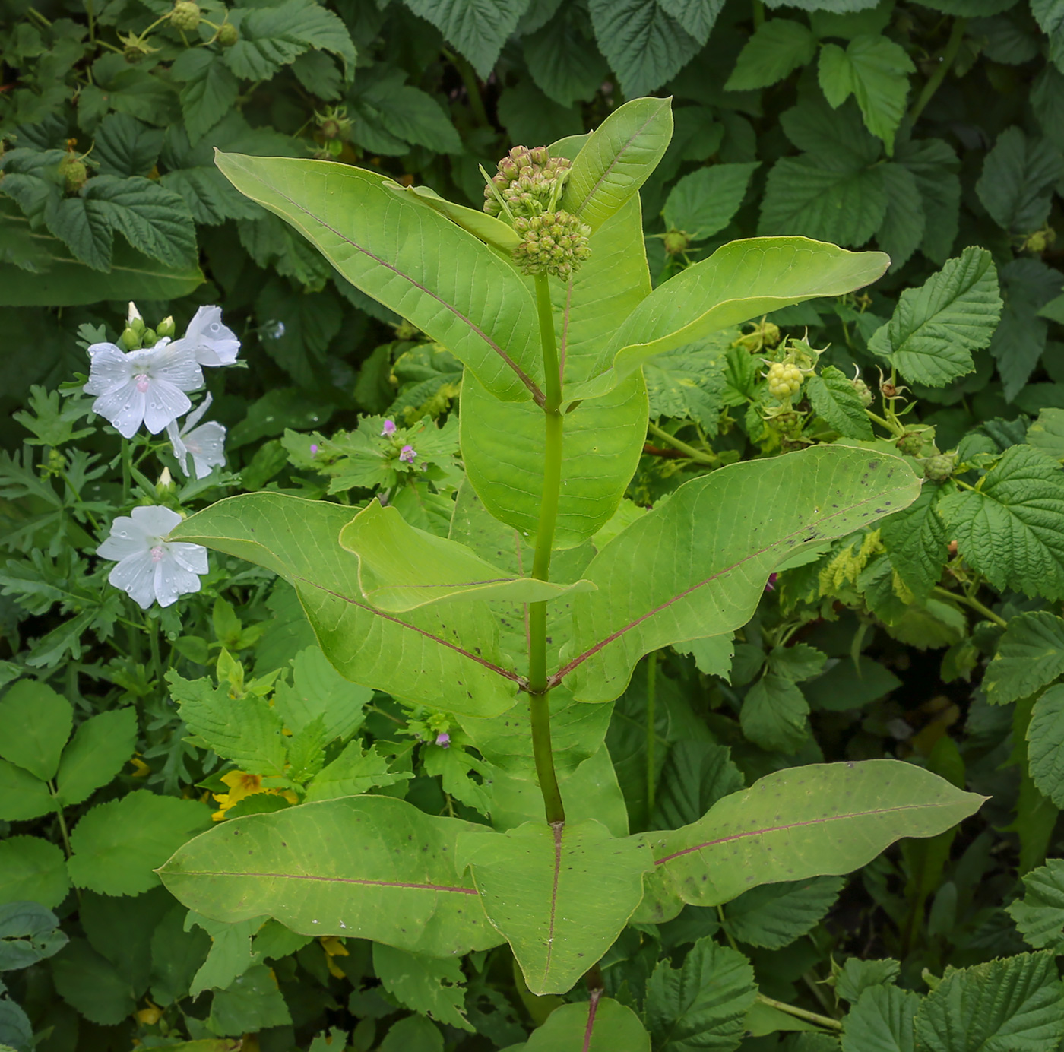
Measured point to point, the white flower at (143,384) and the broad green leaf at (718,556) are 31.6 cm apart.
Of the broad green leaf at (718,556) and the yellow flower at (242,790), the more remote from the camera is the yellow flower.
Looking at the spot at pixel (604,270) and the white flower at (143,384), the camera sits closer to the spot at pixel (604,270).
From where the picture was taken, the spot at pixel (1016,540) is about 62.1 cm away.
